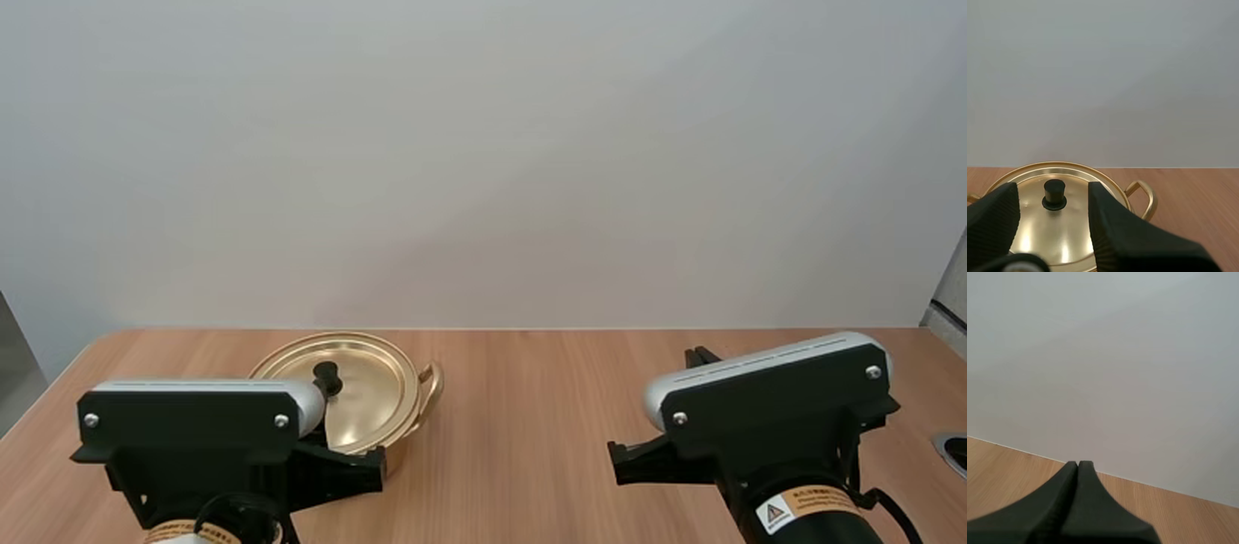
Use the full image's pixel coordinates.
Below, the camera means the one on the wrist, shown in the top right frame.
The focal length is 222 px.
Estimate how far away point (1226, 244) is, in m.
0.29
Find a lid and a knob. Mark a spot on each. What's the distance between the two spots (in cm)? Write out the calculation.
Lid: at (1062, 227), depth ~ 21.7 cm
Knob: at (1054, 194), depth ~ 23.1 cm
Gap in the image plane ~ 3.0 cm
Depth gap = 23.1 - 21.7 = 1.4 cm
Total distance = sqrt(gap in the image plane**2 + depth gap**2) = sqrt(3.0**2 + 1.4**2) = 3.3 cm
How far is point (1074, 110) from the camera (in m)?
0.40
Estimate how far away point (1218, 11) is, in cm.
34.1
